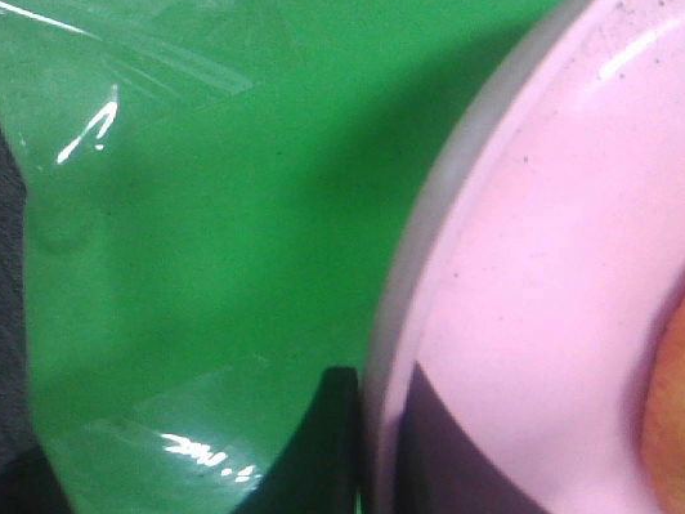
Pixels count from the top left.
Question: In this photo, does the spot at (477, 512) lie less than 3 cm from the point the shot was taken from? Answer yes or no.
Answer: No

Question: What's the spatial distance between the spot at (477, 512) and the spot at (483, 300)?
Answer: About 5.6 cm.

Question: How far is the spot at (242, 443) from me, looking through this camera?
Answer: Depth: 22.8 cm.

